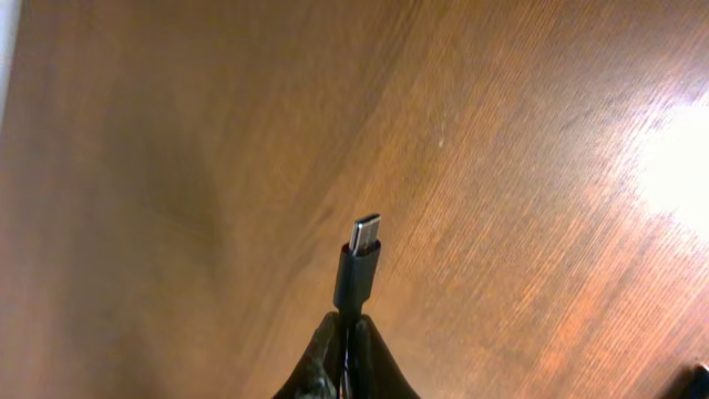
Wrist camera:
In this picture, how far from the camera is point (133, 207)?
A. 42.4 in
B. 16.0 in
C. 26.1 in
B.
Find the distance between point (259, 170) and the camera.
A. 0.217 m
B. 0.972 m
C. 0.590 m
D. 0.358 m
D.
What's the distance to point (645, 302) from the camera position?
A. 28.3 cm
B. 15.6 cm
A.
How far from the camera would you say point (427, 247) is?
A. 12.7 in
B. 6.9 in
A.
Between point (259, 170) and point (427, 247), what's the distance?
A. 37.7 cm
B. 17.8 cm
B.
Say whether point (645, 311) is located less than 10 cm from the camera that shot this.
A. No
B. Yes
A.
